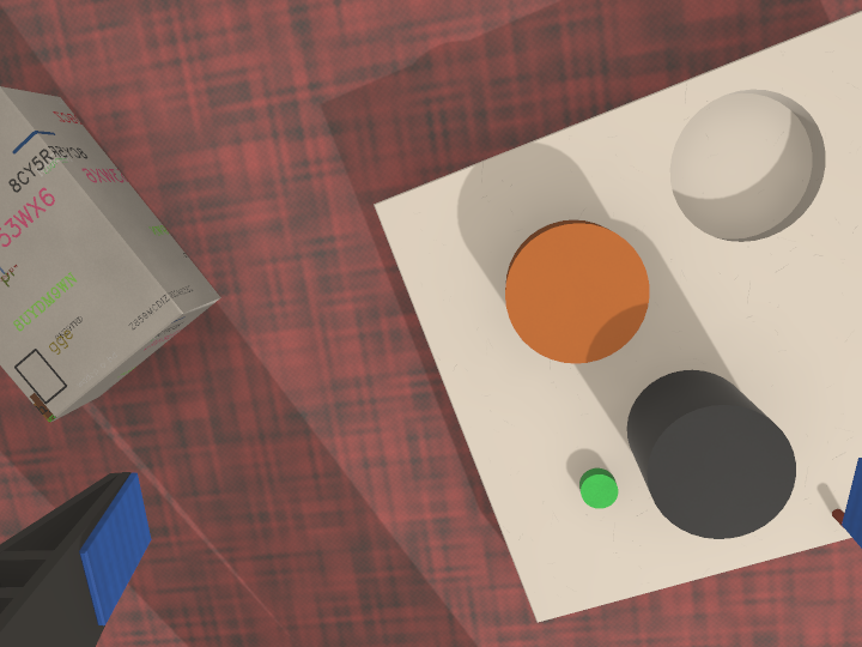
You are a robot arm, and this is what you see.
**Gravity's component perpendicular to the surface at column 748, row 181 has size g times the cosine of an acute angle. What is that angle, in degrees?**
0

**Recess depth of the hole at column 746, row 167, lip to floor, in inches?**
0.5

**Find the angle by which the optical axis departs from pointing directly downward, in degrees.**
13

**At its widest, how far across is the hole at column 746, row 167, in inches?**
2.2

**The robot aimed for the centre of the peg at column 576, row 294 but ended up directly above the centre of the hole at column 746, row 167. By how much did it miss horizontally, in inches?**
3.0

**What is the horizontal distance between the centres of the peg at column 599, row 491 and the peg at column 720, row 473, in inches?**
1.7

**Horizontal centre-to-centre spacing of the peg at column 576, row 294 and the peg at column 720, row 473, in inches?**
2.9

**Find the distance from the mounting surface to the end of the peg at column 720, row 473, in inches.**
1.7

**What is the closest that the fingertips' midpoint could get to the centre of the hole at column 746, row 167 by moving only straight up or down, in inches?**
4.0

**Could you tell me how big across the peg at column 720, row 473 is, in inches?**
1.9

